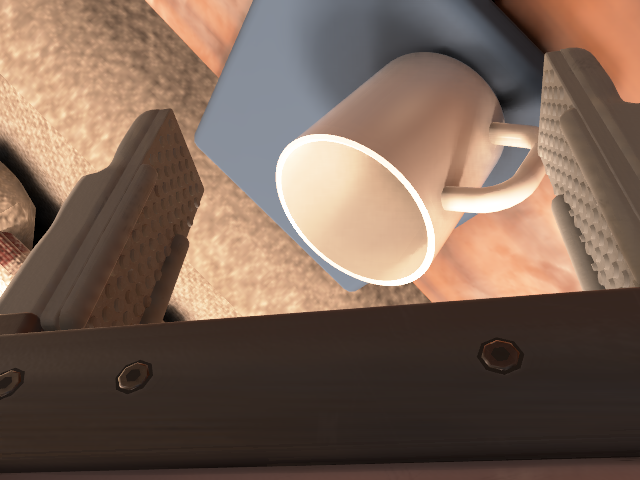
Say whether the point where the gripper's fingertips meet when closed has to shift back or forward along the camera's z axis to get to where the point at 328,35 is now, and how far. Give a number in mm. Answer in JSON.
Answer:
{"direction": "forward", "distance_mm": 180}

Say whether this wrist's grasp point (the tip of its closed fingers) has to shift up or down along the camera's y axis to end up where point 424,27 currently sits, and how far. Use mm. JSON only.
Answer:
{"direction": "up", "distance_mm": 81}

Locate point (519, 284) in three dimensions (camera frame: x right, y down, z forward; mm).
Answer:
(147, 33, 410)

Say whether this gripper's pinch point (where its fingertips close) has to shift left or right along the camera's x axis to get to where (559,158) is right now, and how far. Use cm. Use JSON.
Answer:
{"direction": "right", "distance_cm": 4.5}

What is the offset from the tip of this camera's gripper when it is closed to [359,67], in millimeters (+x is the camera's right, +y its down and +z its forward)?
(14, -73, 181)

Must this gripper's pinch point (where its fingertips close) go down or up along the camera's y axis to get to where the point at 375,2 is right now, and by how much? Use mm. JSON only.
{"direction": "up", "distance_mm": 97}

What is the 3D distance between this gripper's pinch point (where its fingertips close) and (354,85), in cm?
20.3

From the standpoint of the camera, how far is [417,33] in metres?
0.296

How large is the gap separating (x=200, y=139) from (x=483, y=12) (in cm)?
27.1

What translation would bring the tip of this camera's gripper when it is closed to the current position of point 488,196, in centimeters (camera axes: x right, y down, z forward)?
(6.1, 1.2, 8.2)

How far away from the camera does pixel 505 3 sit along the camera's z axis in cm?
29.0

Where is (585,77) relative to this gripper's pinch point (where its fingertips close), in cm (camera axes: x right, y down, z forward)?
(4.7, -0.5, -3.1)

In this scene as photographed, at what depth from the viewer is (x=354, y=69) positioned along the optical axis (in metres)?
0.335

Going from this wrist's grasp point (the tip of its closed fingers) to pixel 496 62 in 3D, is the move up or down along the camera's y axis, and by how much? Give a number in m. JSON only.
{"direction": "up", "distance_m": 0.060}

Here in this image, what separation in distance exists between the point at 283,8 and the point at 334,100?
0.208ft

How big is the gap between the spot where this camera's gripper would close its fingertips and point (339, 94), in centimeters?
21.3

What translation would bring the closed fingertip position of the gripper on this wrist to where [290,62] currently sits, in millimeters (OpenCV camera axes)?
(-29, -85, 210)

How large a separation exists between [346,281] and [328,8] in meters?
0.237

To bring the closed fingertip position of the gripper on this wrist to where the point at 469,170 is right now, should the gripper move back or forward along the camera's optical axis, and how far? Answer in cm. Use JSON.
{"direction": "forward", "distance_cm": 11.5}

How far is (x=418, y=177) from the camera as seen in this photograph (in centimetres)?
23.8
